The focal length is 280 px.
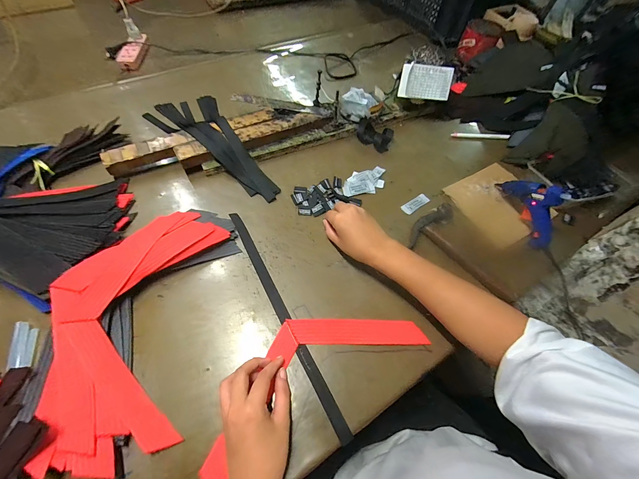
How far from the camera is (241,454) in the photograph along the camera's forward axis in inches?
10.83

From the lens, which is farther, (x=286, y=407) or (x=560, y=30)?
(x=560, y=30)

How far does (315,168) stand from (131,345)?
1.354 ft

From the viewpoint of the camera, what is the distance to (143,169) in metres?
0.498

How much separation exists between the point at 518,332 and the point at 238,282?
36.3cm

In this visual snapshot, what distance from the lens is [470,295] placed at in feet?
1.099

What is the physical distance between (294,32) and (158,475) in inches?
52.49

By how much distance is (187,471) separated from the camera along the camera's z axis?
0.985 ft

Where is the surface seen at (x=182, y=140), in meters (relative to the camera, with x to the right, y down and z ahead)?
(-0.253, -0.183, 0.507)

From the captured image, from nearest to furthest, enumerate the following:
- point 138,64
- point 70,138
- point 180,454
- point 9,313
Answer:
point 180,454, point 9,313, point 70,138, point 138,64

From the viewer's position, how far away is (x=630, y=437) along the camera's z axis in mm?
192

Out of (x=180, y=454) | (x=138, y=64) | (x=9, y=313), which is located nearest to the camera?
(x=180, y=454)

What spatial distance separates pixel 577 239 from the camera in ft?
1.708

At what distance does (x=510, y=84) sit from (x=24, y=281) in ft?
3.314

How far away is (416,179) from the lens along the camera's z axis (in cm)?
55.5

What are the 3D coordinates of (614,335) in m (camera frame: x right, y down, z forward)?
(0.477, 0.155, 0.445)

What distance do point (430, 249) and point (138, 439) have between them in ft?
1.551

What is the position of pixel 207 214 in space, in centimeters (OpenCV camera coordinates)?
(-18.3, -4.1, 44.9)

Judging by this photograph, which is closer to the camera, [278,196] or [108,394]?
[108,394]

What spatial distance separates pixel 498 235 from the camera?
0.528 meters

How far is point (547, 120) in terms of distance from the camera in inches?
22.67

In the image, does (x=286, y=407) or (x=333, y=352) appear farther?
(x=333, y=352)
